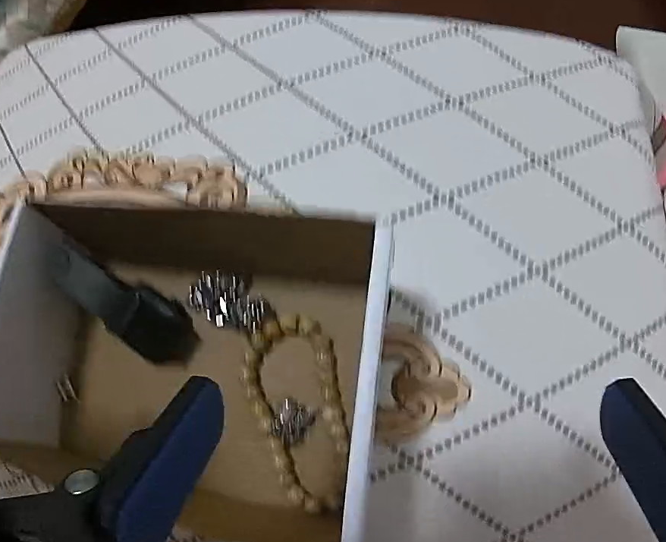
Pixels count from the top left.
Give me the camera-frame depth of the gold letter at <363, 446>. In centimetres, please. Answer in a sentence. I can't answer that: there isn't a gold letter in the photo.
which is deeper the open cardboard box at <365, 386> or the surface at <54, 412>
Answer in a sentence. Of the open cardboard box at <365, 386> and the surface at <54, 412>, the more remote from the camera is the surface at <54, 412>.
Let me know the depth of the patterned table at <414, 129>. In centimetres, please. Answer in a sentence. In camera coordinates, the patterned table at <414, 129> has a depth of 26.0 cm.
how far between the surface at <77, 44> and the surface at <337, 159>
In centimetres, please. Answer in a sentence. The real-world distance between the surface at <77, 44> and the surface at <337, 159> is approximately 27.4 cm.
